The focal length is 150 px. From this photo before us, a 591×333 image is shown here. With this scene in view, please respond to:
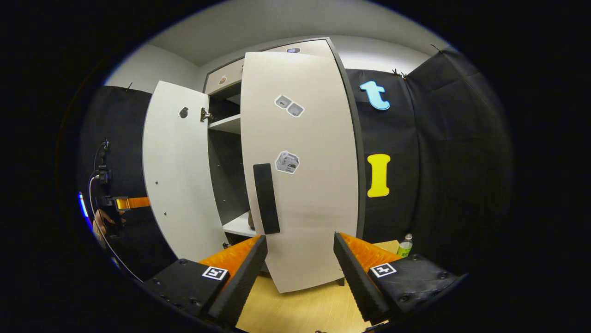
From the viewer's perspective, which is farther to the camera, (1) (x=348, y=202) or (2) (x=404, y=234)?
(2) (x=404, y=234)

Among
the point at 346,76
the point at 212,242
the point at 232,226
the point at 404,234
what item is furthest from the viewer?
the point at 404,234

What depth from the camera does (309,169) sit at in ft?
1.18

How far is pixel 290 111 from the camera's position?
1.146 feet

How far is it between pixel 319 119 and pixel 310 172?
154mm

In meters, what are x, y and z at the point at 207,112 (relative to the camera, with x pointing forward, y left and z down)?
(0.455, 0.355, -0.258)

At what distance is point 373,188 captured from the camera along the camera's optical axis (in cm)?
95.5

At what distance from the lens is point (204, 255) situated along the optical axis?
363 mm

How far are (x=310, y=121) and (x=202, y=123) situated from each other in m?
0.41

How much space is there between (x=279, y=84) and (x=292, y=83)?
40 millimetres

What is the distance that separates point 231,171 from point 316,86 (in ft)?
1.71

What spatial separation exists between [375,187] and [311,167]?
80.4cm

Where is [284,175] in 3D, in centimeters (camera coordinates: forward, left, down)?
(36.3, 3.2, 1.3)

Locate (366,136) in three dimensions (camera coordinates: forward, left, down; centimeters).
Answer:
(92.1, -48.1, -26.9)

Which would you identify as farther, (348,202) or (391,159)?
(391,159)

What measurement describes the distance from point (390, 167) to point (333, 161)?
79.7 centimetres

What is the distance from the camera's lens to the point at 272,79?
34.8 cm

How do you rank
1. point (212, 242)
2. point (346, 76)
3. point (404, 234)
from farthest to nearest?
point (404, 234)
point (212, 242)
point (346, 76)

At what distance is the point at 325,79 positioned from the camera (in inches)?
13.02

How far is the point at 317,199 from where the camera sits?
36.4 centimetres

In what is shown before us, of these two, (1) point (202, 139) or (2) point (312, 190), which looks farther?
(1) point (202, 139)

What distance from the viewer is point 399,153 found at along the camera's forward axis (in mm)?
874

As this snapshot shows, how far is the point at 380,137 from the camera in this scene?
2.944 feet
